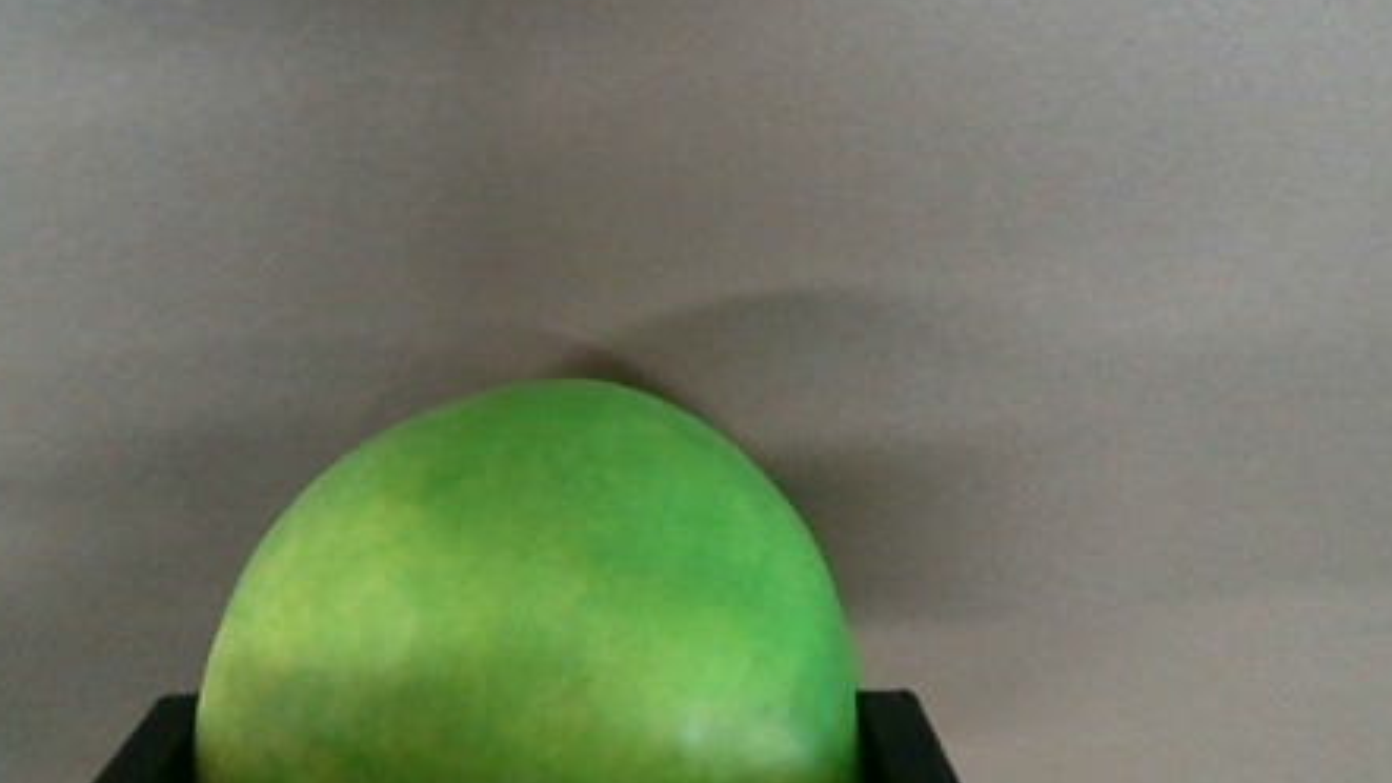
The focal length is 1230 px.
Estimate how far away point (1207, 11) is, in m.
0.16
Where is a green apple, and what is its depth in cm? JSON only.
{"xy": [531, 689], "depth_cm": 12.2}
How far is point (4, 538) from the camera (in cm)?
20.6
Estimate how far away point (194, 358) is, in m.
0.19
